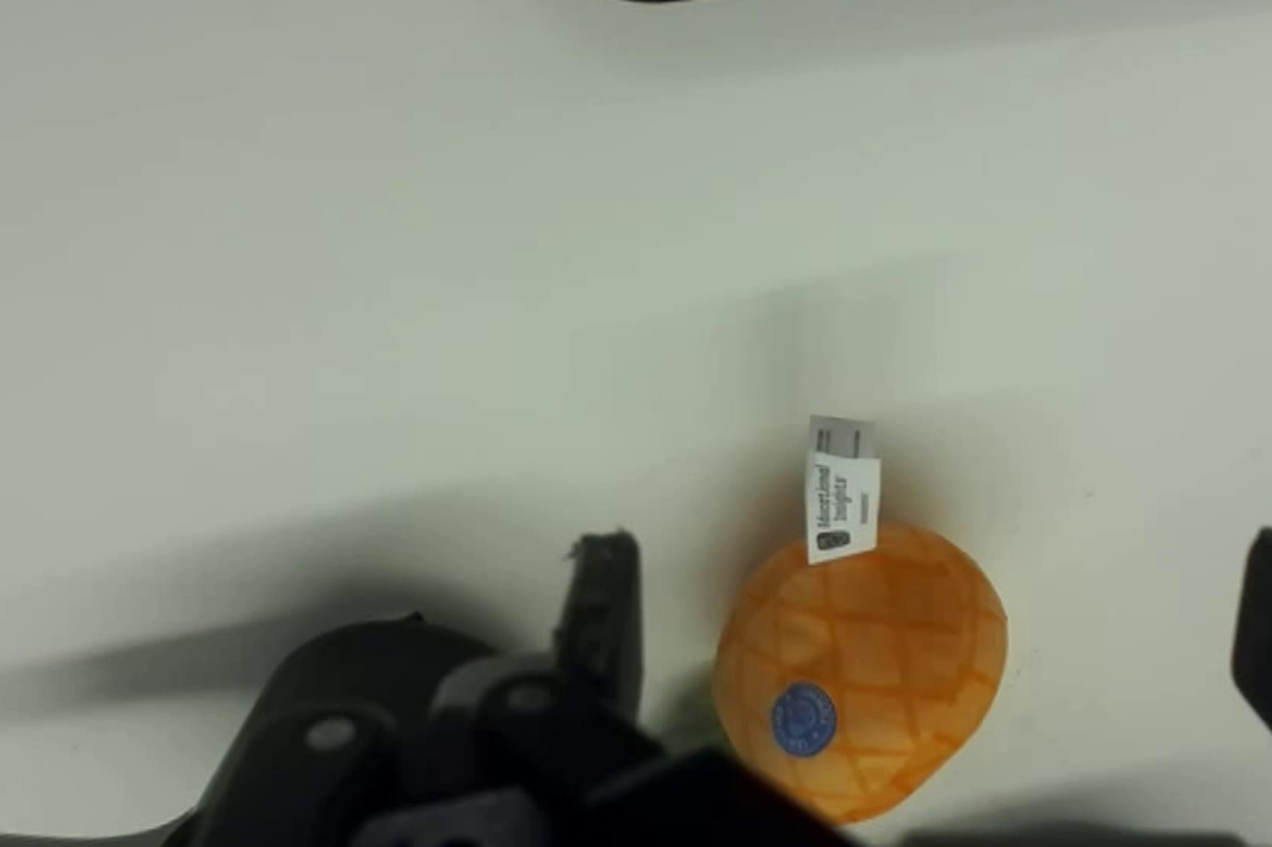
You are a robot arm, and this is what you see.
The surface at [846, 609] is 64mm above the tabletop.
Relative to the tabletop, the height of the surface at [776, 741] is 76mm.
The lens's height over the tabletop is 315mm.
